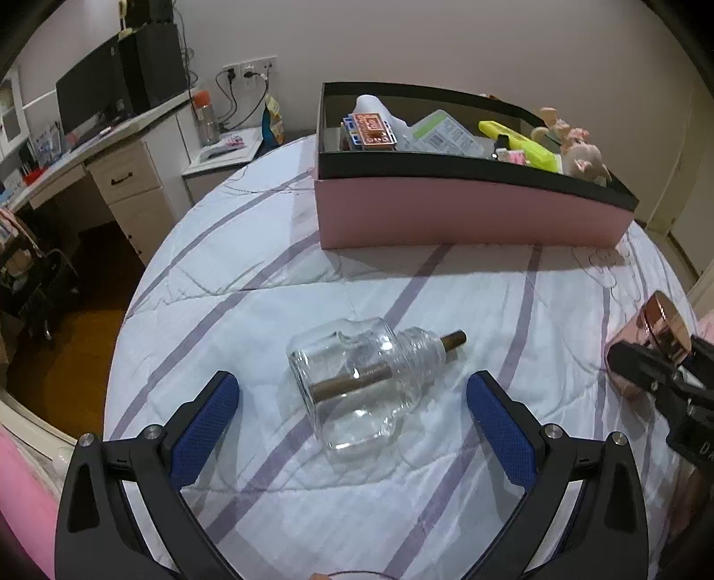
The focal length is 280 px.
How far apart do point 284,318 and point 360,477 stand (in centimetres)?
7.7

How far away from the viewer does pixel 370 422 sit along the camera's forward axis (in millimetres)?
97

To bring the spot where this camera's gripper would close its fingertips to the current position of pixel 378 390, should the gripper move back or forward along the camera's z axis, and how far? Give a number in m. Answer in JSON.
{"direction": "back", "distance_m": 0.031}

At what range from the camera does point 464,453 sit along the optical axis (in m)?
0.087

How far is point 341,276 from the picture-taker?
0.143m

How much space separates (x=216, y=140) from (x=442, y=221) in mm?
1216

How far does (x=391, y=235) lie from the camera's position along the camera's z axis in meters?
0.153

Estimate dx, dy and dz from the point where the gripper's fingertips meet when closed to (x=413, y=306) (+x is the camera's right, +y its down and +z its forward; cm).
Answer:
(3.1, -2.8, 0.1)

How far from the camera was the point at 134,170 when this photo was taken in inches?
25.02

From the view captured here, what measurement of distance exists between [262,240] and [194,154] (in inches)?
43.84

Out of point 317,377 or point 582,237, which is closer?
point 317,377

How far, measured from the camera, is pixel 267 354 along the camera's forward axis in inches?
4.50

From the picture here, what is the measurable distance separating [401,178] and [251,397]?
12.1 cm

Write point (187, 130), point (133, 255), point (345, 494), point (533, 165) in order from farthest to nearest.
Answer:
point (133, 255), point (187, 130), point (533, 165), point (345, 494)

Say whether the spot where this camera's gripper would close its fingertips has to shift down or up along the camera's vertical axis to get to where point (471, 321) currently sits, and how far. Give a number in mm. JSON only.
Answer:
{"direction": "up", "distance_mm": 21}

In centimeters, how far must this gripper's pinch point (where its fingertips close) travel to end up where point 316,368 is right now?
3.2

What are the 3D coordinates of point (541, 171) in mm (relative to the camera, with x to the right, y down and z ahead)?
(111, -71, 120)

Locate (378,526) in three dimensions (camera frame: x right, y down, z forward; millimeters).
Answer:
(10, 82, 71)

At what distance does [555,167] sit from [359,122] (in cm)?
15.0

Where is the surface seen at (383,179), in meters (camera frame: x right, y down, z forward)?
(0.016, -0.055, 0.125)

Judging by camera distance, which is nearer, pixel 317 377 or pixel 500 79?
pixel 317 377

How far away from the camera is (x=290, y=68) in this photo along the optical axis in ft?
2.838

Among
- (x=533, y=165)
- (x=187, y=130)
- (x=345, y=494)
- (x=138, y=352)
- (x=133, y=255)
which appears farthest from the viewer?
(x=133, y=255)

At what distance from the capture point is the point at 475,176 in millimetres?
125

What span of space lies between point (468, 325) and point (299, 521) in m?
0.113

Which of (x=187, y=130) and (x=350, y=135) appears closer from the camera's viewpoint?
(x=350, y=135)

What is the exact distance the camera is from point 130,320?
0.406 feet
